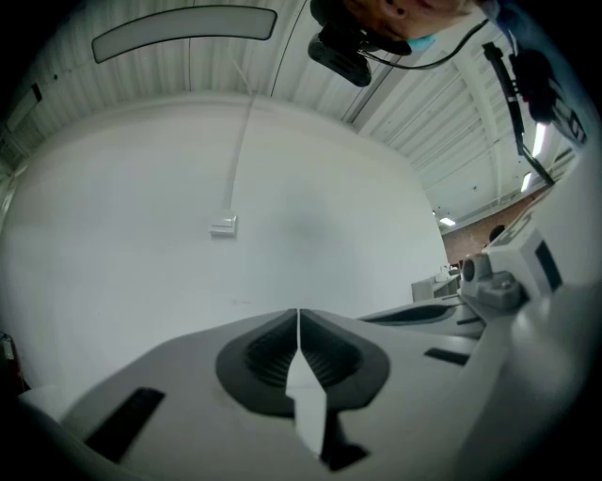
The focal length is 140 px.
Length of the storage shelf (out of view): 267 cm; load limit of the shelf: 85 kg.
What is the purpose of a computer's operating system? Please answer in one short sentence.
An operating system manages a computer's hardware and provides services for its programs.
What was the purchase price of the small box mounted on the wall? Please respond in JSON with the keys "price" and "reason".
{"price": null, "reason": "The purchase price cannot be determined from the photo."}
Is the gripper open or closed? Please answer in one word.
Closed
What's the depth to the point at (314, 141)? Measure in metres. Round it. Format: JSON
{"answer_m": 0.83}
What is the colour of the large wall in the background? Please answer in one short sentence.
The large wall is white.
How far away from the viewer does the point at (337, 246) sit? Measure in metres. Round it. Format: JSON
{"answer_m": 0.62}
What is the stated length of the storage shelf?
267 cm
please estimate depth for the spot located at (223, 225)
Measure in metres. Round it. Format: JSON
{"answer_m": 0.43}
